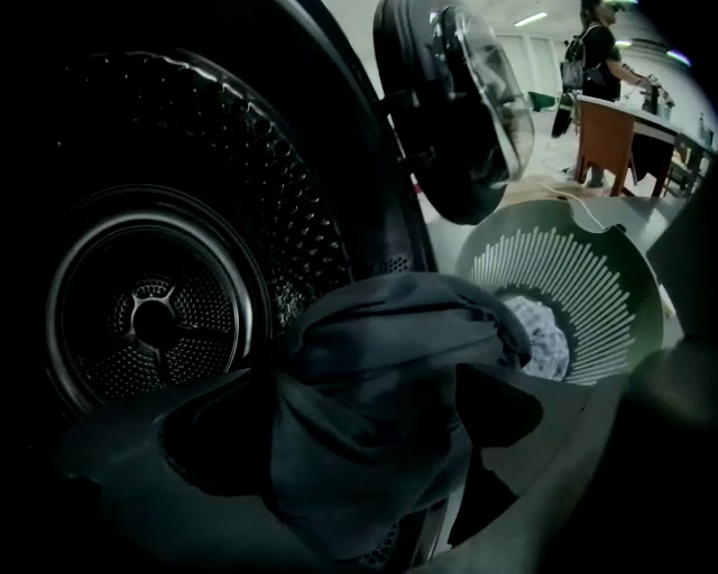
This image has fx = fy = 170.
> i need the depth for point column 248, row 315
That's 15.6 inches.
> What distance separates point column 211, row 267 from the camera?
Looks like 13.6 inches.
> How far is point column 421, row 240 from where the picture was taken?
8.0 inches or so.
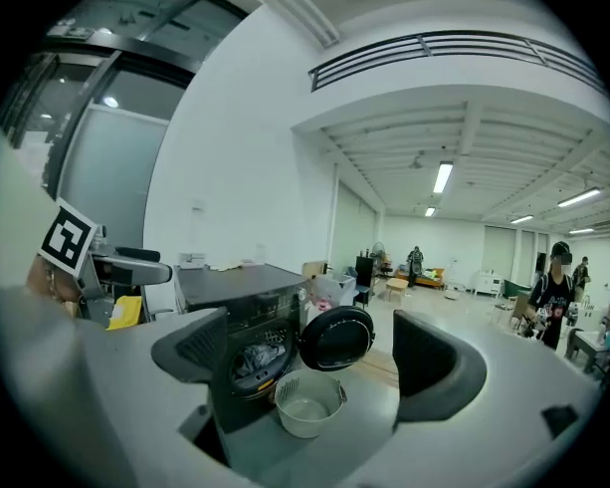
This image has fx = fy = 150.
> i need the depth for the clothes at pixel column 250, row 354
That's 27.6 inches.
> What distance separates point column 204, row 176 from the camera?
Looks like 39.3 inches.
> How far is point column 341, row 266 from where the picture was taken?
130.1 inches or so.
